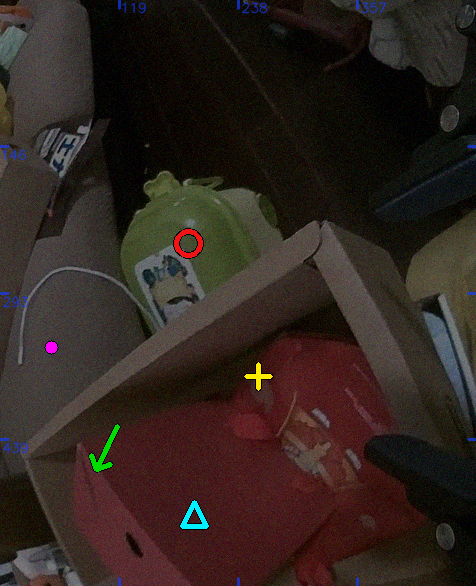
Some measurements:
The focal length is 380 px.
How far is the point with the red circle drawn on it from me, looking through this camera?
about 45.4 centimetres
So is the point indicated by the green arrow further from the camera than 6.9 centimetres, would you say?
yes
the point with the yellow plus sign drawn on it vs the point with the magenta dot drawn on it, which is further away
the point with the magenta dot drawn on it
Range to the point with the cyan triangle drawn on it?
about 16.6 centimetres
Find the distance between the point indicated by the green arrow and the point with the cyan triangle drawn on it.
about 5.4 centimetres
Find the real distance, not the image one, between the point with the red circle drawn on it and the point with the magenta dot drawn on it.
about 23.8 centimetres
